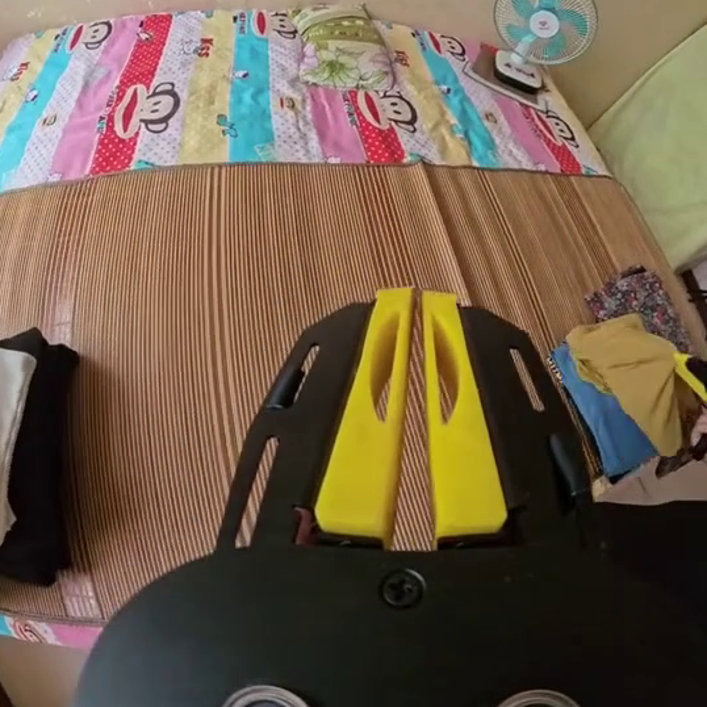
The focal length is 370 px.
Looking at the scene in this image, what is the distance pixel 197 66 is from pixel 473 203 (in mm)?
864

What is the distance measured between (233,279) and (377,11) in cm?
118.1

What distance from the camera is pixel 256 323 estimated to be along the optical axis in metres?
0.64

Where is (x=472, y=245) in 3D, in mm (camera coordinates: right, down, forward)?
(264, -241, 775)

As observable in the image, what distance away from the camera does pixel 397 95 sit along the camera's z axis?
91.3 centimetres

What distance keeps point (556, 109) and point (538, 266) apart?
2.707 ft

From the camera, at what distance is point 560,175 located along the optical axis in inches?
35.89

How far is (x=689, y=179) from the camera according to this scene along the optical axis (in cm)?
121.7

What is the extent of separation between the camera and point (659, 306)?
0.77m

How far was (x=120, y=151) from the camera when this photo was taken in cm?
67.3

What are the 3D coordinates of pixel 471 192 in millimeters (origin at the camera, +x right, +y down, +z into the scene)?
(284, -396, 822)

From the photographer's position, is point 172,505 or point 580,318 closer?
point 172,505

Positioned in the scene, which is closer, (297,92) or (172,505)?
(172,505)

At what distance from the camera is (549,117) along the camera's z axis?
1.02 meters

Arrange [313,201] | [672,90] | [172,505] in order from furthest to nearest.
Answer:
[672,90] → [313,201] → [172,505]

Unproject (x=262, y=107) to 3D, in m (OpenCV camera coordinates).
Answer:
(-0.258, -0.610, 0.803)

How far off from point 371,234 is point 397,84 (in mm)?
603

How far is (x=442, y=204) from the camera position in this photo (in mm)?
794

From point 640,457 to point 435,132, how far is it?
97.0 centimetres

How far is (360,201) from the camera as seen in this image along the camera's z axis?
0.76m

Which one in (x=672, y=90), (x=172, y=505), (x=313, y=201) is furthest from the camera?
(x=672, y=90)

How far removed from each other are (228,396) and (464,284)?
0.51 meters

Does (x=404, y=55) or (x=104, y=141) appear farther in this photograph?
(x=404, y=55)
